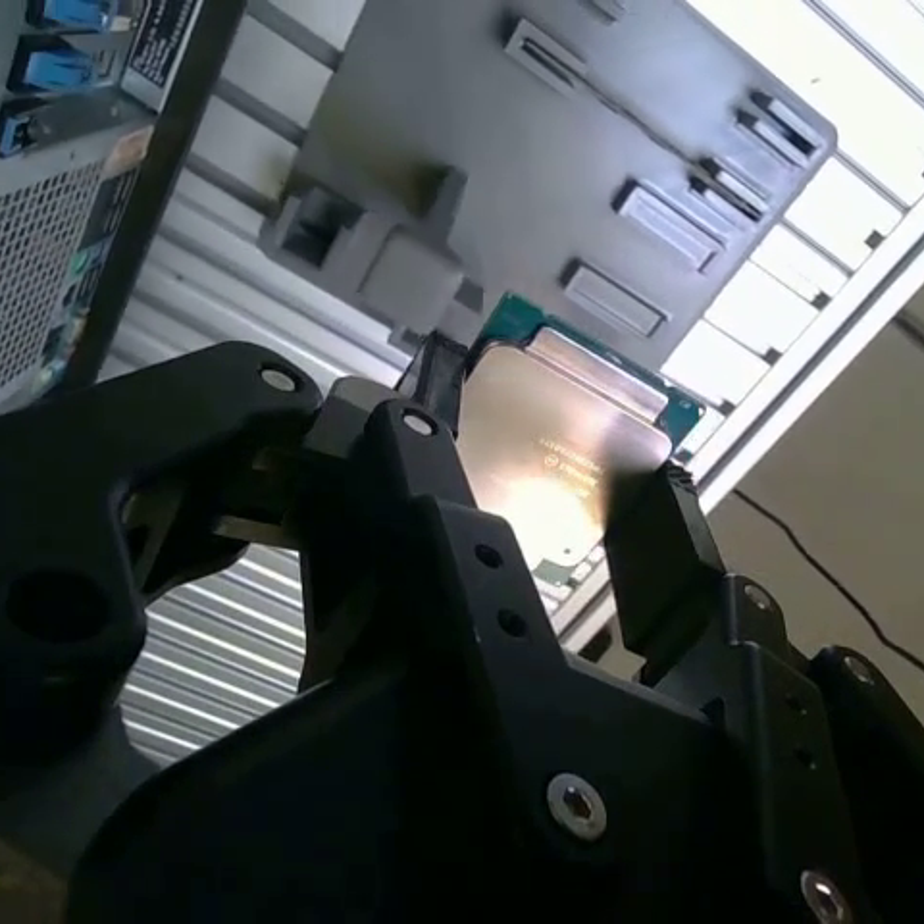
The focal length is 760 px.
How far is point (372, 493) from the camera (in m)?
0.098
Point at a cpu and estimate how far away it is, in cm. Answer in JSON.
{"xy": [549, 426], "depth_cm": 13.8}
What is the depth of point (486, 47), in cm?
34.5
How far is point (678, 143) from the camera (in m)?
0.366
